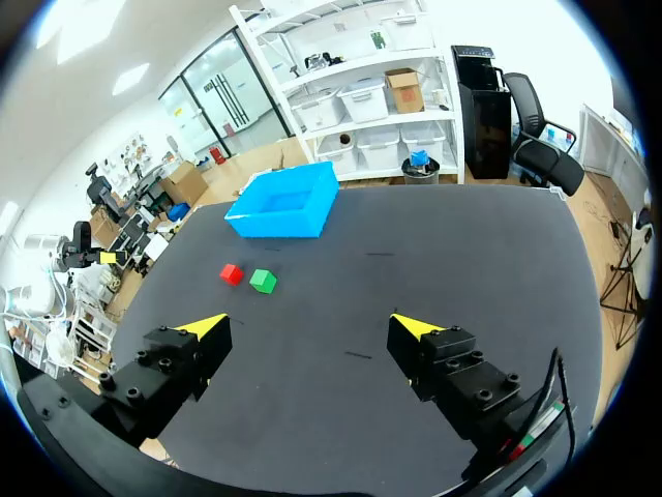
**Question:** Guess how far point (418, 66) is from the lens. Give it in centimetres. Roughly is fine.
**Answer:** approximately 111cm

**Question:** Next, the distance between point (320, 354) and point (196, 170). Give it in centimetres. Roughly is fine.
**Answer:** approximately 362cm

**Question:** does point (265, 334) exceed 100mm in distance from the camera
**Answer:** yes

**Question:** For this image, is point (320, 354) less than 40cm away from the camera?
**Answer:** yes

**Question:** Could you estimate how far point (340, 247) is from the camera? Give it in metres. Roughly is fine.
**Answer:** approximately 0.38m

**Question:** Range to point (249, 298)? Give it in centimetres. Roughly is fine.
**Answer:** approximately 38cm

